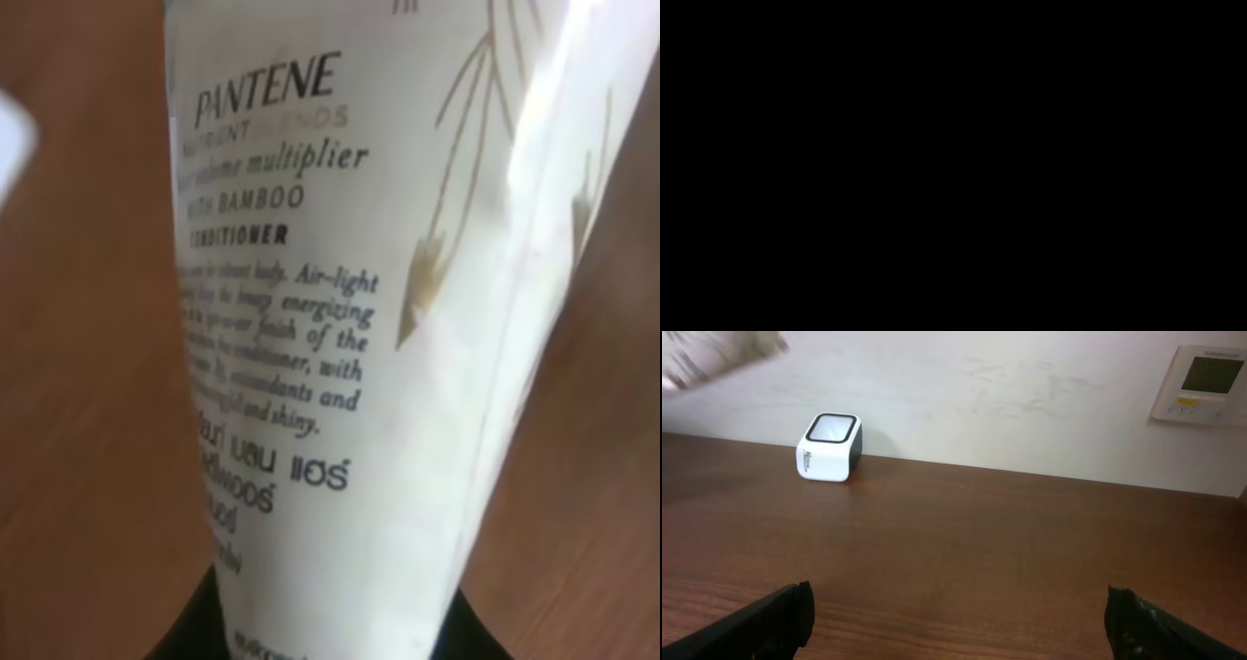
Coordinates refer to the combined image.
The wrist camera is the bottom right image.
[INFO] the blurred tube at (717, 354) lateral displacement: Left by 17.1 cm.
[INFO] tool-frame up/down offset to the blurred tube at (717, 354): Up by 7.5 cm.
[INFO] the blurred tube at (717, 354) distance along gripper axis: 16.2 cm.
